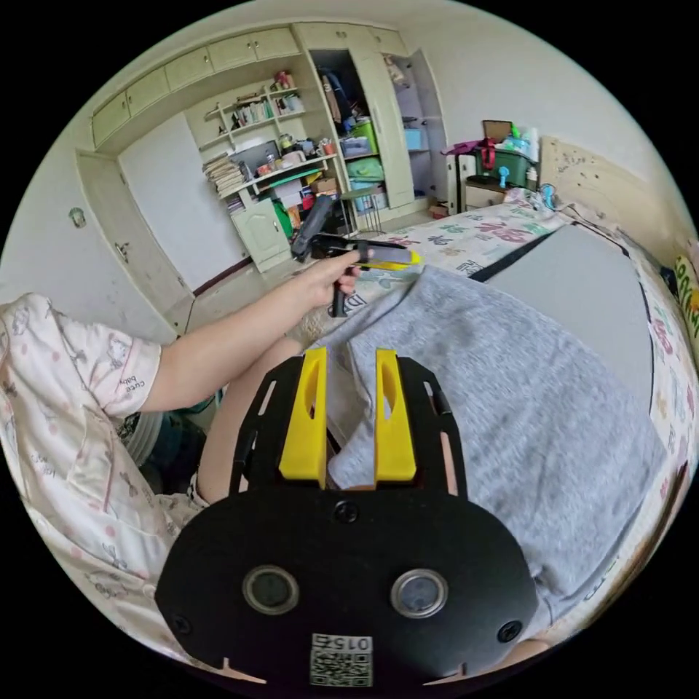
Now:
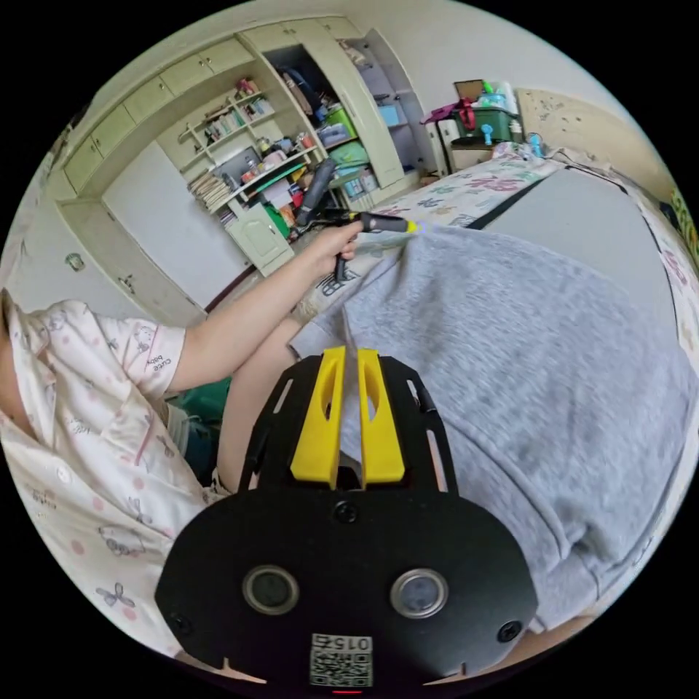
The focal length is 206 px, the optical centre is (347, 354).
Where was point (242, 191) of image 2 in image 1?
[255, 183]
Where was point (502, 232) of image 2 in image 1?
[505, 291]
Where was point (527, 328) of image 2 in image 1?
[516, 395]
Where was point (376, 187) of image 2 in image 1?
[385, 206]
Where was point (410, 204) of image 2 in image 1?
[420, 238]
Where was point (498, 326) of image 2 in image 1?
[492, 390]
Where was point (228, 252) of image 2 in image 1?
[228, 240]
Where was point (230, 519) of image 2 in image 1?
on the gripper
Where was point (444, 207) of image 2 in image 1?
[453, 249]
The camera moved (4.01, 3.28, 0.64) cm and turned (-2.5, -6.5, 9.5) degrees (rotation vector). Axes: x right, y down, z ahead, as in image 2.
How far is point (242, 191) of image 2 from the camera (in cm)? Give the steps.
Same point in image 1: (255, 183)
Lens distortion: too large to triangulate
Estimated depth: about 134.5 cm
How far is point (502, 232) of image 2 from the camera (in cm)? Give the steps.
Same point in image 1: (505, 291)
Lens distortion: too large to triangulate
Estimated depth: about 26.0 cm
